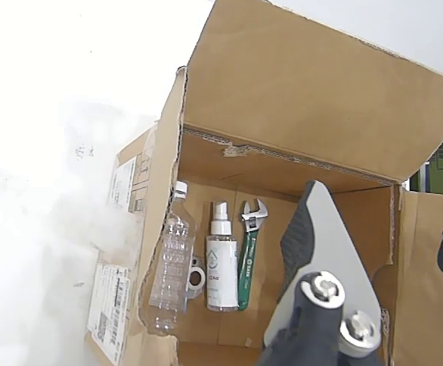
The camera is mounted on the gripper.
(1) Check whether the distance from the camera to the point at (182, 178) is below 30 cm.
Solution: No.
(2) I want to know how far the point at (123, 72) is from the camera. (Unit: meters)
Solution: 0.482 m.
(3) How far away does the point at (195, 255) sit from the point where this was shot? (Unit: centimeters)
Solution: 49.8 cm.
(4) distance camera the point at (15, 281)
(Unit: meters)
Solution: 0.382 m.
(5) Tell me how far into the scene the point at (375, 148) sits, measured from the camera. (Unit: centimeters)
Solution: 42.7 cm.
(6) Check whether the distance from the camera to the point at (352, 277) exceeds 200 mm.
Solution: No.
